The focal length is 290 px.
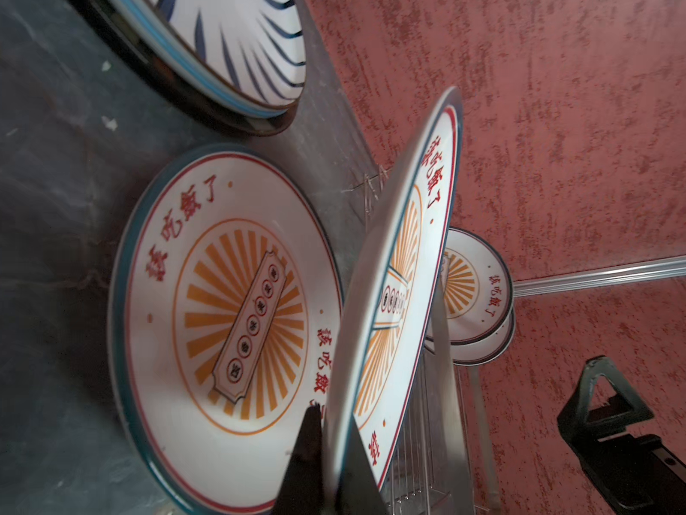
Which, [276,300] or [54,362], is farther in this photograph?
[276,300]

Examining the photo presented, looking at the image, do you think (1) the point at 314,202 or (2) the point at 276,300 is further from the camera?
(1) the point at 314,202

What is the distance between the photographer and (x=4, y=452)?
0.089 m

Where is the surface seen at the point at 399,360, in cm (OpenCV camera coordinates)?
(3.6, 6.3, 19.3)

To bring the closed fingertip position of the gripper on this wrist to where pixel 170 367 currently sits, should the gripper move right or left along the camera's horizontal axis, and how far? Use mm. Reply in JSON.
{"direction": "left", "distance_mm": 72}

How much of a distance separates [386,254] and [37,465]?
0.138 metres

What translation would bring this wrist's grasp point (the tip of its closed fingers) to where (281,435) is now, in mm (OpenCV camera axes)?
(-34, 56, 89)

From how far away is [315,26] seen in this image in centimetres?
43.0

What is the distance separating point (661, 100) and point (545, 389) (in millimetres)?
618

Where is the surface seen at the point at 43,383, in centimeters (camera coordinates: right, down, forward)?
(-11.0, 4.3, 10.0)

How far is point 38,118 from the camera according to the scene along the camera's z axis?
112 mm

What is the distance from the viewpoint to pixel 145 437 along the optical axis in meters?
0.099

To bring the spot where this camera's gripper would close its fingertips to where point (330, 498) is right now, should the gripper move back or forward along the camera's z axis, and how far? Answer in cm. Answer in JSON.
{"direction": "back", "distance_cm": 3.0}

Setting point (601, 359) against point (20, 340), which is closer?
point (20, 340)

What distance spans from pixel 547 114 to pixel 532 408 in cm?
64.8

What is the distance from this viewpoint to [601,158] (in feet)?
1.901

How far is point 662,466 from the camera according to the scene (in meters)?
0.240

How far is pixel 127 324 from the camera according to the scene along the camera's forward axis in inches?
4.00

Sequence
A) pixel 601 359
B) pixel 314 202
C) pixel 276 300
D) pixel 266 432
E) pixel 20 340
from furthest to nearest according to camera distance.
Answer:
pixel 314 202
pixel 601 359
pixel 276 300
pixel 266 432
pixel 20 340

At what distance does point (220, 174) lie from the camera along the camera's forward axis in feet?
0.553

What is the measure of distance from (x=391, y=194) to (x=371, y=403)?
0.119 meters

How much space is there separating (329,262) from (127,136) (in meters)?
0.174

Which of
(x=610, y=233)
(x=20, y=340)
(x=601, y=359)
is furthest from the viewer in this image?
(x=610, y=233)

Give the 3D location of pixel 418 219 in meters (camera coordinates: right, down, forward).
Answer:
(0.041, -0.020, 0.165)

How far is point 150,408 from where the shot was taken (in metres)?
0.106

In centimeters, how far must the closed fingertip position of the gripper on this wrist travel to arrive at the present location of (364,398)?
6.0

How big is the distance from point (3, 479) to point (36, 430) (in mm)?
13
